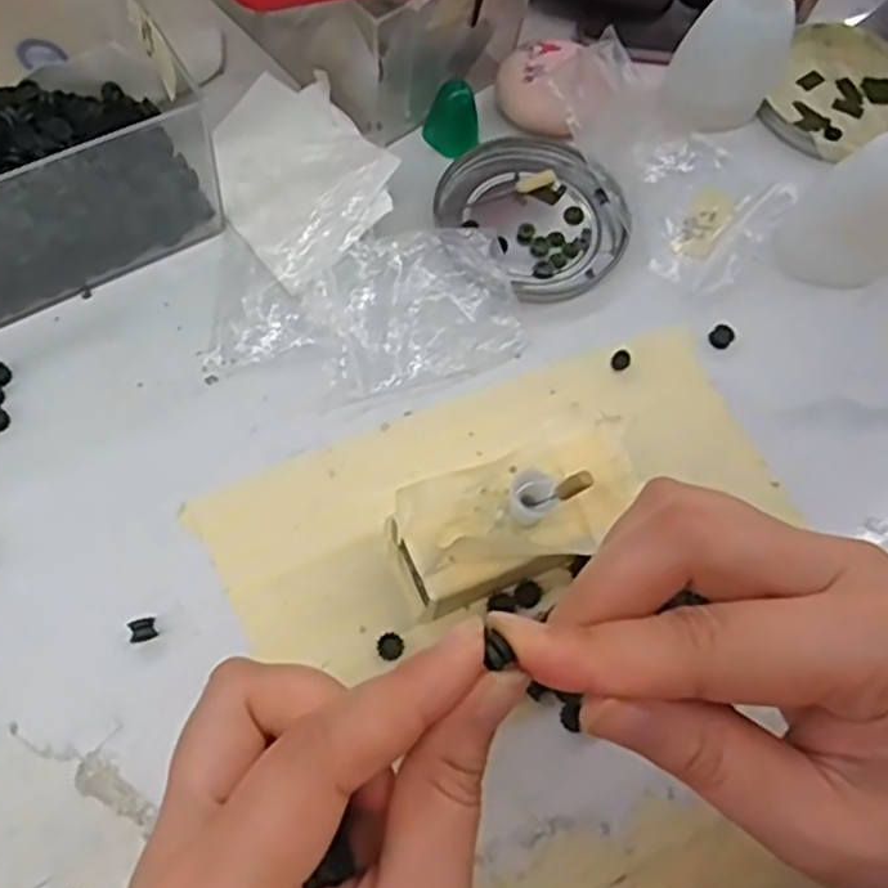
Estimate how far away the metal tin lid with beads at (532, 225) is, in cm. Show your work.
Edges: (466, 152), (606, 275)
Actual size ≈ 7.9 cm
Size in pixels = √((606 − 466)² + (275 − 152)²) = 186 px
Focal length ≈ 830 px
Distance from the camera = focal length × actual size / size in pixels = 830 × 7.9 / 186 = 35.3 cm
